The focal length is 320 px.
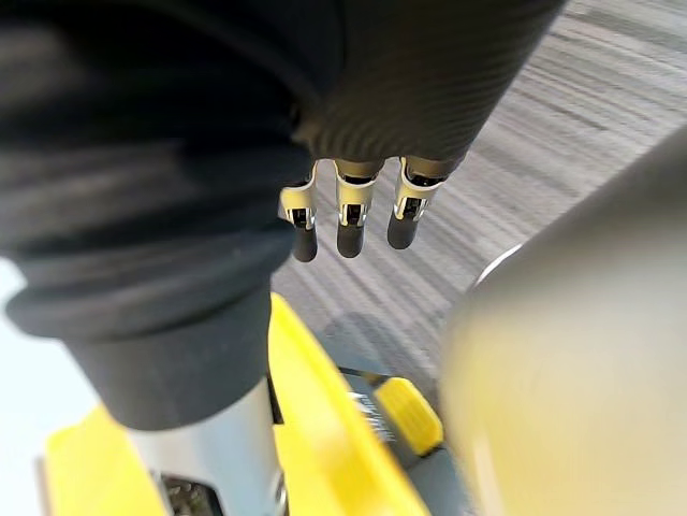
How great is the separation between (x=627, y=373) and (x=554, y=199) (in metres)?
0.55

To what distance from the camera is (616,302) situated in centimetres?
11.6

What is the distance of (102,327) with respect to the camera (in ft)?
0.15

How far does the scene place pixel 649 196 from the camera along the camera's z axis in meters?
0.12

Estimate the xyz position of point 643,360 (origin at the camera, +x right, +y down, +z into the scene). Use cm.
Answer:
(10.4, 3.0, 10.7)

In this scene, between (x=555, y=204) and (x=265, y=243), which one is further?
(x=555, y=204)

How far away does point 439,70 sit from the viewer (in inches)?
2.30

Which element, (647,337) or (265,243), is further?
(647,337)

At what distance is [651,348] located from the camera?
0.348ft

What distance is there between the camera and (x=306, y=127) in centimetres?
5.9

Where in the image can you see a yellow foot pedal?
(409,414)

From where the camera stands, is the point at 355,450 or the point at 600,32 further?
the point at 600,32

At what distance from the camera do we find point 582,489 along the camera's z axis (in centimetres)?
11.8

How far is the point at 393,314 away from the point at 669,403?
0.54 meters

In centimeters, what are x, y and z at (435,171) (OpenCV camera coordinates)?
(3.6, -3.5, 11.4)

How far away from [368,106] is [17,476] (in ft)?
1.71

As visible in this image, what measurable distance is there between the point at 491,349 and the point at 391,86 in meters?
0.13

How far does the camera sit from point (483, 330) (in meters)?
0.16
